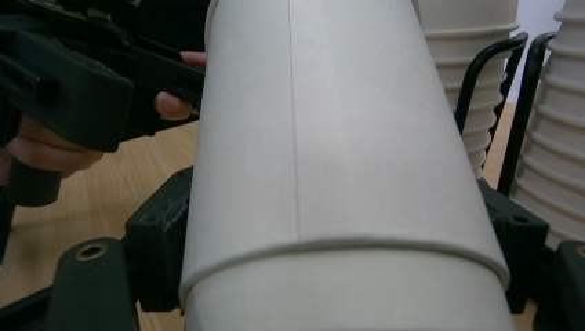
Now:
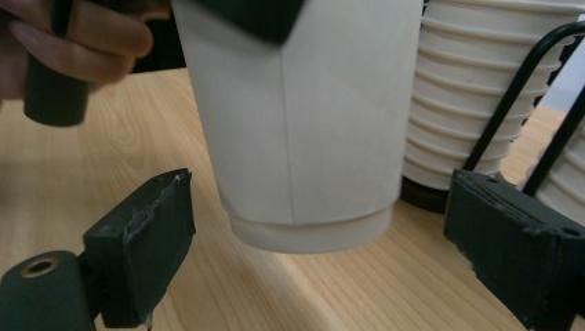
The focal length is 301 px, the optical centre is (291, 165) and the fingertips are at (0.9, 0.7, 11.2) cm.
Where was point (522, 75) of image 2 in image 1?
[465, 92]
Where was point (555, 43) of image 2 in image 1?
[486, 61]
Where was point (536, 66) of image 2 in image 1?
[475, 83]
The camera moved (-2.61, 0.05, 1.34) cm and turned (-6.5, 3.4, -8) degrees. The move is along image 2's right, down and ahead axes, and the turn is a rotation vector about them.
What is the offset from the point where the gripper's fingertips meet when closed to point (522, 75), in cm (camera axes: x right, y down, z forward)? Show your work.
Same point in image 1: (465, 92)
Lens distortion: small
Without the rotation = (465, 92) rotated by (6.5, -3.4, 8) degrees = (457, 82)
Shift in x = 457 - 522 = -65 px
Pixels from centre = 457 - 291 = 166 px
Depth = (focal length × move right - pixels from centre × move ahead) / shift = (301 × (-2.61) - 166 × 1.34) / (-65) = (-785.61 - 222.44) / (-65) = -1008.05 / (-65) = 15.5 cm
Right of the camera = (x - centre x) × depth / focal length = (522 - 291) × 15.5 / 301 = 11.9 cm
Down from the camera = (y - centre y) × depth / focal length = (75 - 165) × 15.5 / 301 = -4.6 cm
From the fingertips = (right, down, depth) - fingertips = (11.9, -4.6, 15.5) - (0.9, 0.7, 11.2) = (11.0, -5.3, 4.3) cm
Would closing now pinch that exact spot? no
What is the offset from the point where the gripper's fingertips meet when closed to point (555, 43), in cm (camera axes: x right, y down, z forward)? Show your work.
Same point in image 1: (486, 61)
Lens distortion: small
Without the rotation = (486, 61) rotated by (6.5, -3.4, 8) degrees = (484, 54)
Shift in x = 484 - 555 = -71 px
Pixels from centre = 484 - 291 = 193 px
Depth = (focal length × move right - pixels from centre × move ahead) / shift = (301 × (-2.61) - 193 × 1.34) / (-71) = (-785.61 - 258.62) / (-71) = -1044.23 / (-71) = 14.7 cm
Right of the camera = (x - centre x) × depth / focal length = (555 - 291) × 14.7 / 301 = 12.9 cm
Down from the camera = (y - centre y) × depth / focal length = (43 - 165) × 14.7 / 301 = -6.0 cm
From the fingertips = (right, down, depth) - fingertips = (12.9, -6.0, 14.7) - (0.9, 0.7, 11.2) = (12.0, -6.7, 3.5) cm
Would closing now pinch that exact spot? no
